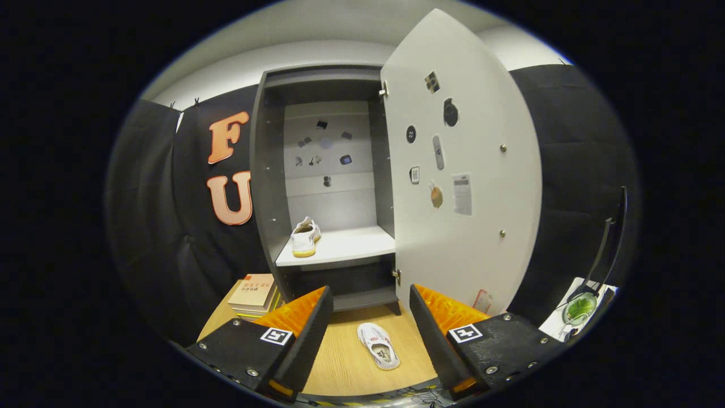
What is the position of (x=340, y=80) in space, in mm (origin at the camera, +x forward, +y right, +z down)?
(435, -86, -471)

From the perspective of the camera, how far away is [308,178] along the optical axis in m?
0.699

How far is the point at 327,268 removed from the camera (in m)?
0.719

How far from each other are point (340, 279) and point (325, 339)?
0.868 ft

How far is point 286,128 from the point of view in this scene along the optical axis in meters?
0.643

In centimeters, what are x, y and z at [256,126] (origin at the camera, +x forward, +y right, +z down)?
(35.4, -27.7, -24.2)

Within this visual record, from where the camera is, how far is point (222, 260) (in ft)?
2.651

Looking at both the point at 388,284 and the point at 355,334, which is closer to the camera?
the point at 355,334

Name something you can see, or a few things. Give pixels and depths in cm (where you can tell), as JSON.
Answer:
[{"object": "wooden table", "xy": [345, 362]}, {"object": "dark grey shoe cabinet", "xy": [267, 170], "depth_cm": 46.0}]

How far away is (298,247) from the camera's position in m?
0.474

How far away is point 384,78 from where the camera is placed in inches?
16.27

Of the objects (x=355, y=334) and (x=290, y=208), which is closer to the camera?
(x=355, y=334)

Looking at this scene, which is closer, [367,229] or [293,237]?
[293,237]

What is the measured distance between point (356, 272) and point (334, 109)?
30.40 inches

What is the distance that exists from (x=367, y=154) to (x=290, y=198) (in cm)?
37.4

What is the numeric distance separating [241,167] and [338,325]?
913 millimetres

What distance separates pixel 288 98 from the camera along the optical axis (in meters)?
0.533

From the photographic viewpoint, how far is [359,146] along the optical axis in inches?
28.26
